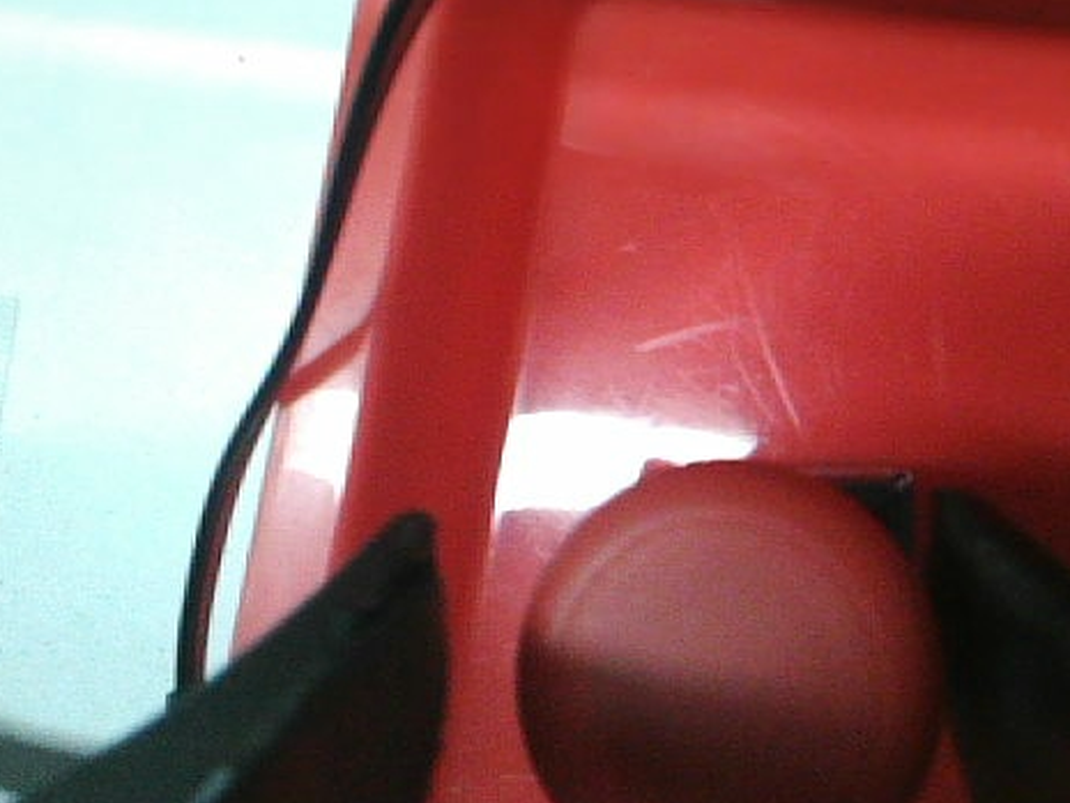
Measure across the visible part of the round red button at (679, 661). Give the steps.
Actual size ≈ 3.7 cm
Endpoints: (518, 661), (935, 661)
Size in the image = 935 − 518 = 417 px
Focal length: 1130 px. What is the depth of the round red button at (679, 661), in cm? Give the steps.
Depth = focal length × actual size ÷ size in the image = 1130 × 3.7 ÷ 417 = 10.0 cm
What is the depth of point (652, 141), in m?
0.18
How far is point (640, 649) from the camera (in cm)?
10.0
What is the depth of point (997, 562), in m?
0.10
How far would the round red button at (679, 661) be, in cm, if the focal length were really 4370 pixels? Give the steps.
Depth = focal length × actual size ÷ size in the image = 4370 × 3.7 ÷ 417 = 38.8 cm
